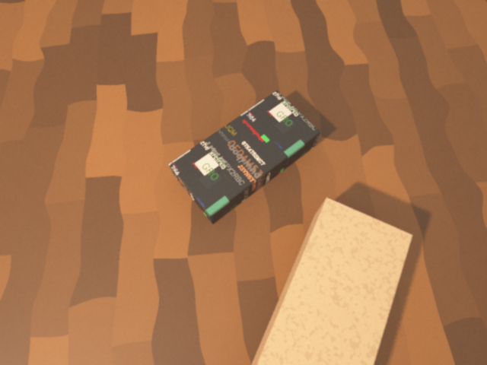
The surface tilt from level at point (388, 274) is 0°.
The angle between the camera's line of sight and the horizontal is 68°.
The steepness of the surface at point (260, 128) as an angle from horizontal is 0°.
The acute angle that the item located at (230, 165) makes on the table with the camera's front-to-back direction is 52°.
